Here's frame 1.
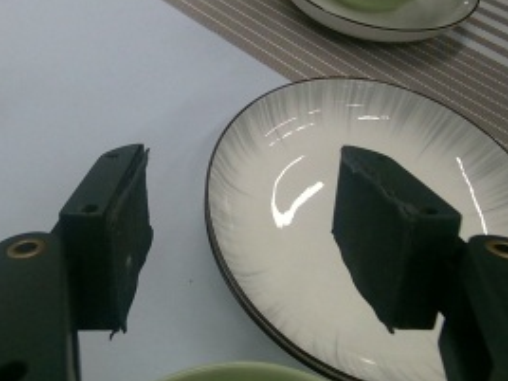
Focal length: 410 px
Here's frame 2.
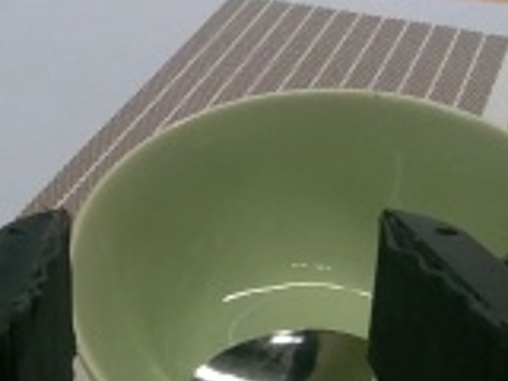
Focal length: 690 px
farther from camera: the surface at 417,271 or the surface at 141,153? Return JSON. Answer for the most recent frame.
{"value": "surface at 141,153"}
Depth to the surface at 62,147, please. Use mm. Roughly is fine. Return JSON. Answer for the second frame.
{"value_mm": 304}
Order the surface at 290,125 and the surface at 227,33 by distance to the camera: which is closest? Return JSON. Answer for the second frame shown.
{"value": "surface at 290,125"}
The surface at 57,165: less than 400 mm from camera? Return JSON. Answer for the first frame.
{"value": true}
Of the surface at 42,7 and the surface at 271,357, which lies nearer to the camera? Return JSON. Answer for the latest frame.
{"value": "surface at 271,357"}
